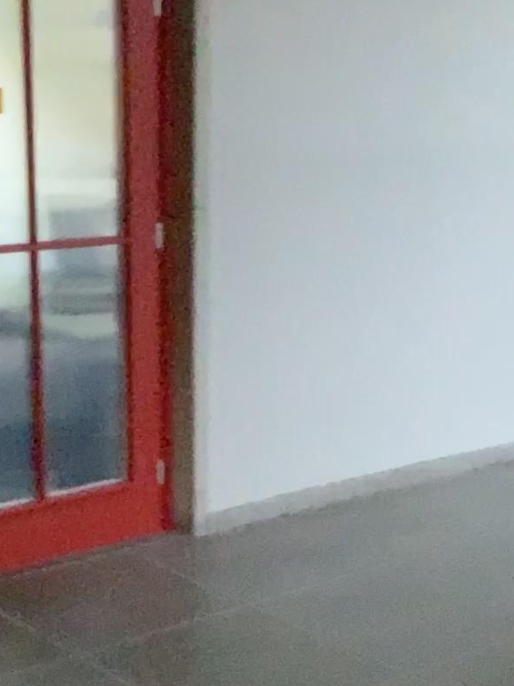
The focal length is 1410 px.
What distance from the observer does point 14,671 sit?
393 centimetres

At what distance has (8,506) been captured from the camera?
4.82 m

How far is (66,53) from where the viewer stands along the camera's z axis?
4.71 metres

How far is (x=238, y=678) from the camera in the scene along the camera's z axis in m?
3.93

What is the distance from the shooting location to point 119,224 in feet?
16.0
